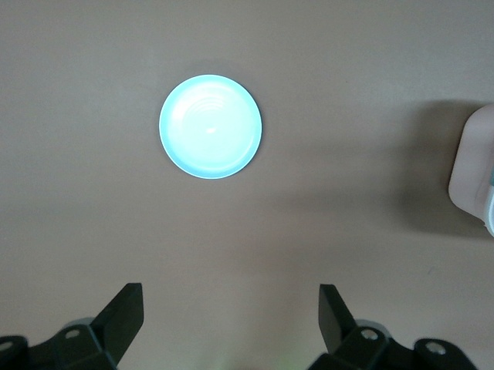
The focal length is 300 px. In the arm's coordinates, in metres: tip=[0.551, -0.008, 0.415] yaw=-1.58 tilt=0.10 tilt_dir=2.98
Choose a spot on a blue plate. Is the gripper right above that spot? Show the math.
Blue plate: pixel (210, 117)
Spot straight below the gripper: (247, 180)
Gap right in the image ≈ -0.065 m
Gap up in the image ≈ 0.120 m
Image right, in the arm's axes = (cos(yaw), sin(yaw)) = (cos(-1.58), sin(-1.58)) = (-0.009, -1.000)
Image up, in the arm's axes = (-sin(yaw), cos(yaw)) = (1.000, -0.009)
Move = gap right * image right + gap up * image up = -0.065 * (-0.009, -1.000) + 0.120 * (1.000, -0.009) = (0.121, 0.064) m
Goal = tip + move = (0.551, -0.008) + (0.121, 0.064) = (0.672, 0.056) m
Distance to move = sqrt(0.121^2 + 0.064^2) = 0.137 m
Lined up (within 0.02 m)? 0.137 >= 0.02, so no
